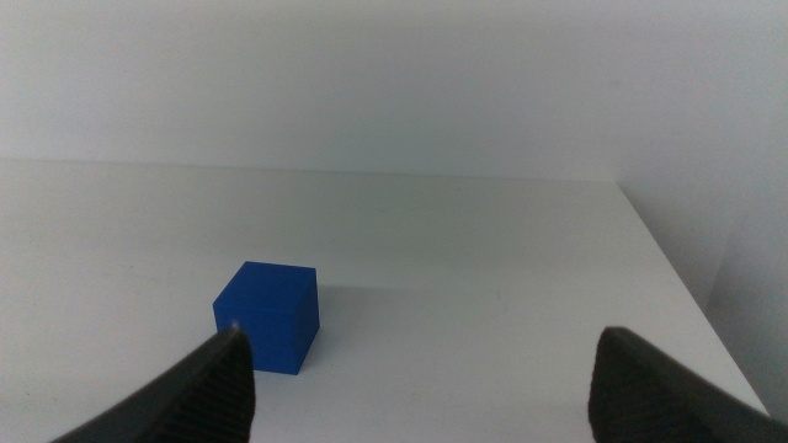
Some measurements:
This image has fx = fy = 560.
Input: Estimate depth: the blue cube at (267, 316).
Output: 338 millimeters
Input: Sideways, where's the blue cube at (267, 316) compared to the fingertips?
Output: left by 82 millimeters
